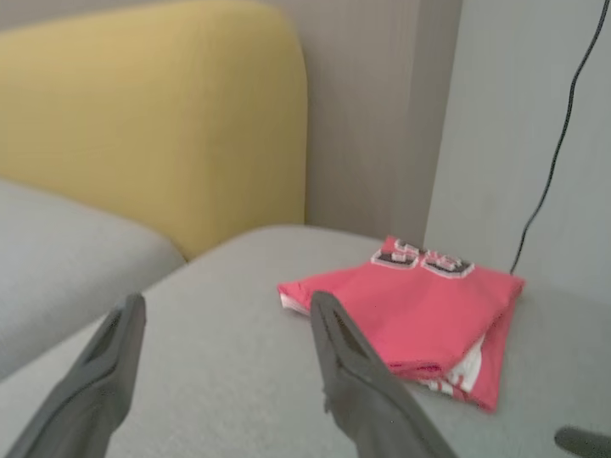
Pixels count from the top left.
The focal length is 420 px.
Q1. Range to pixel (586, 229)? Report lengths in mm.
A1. 933 millimetres.

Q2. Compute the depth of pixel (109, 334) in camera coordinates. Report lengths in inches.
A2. 3.2 inches.

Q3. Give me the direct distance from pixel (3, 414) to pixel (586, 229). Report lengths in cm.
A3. 103.9 centimetres.

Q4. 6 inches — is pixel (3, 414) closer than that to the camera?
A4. No.

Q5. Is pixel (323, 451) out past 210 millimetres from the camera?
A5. Yes.

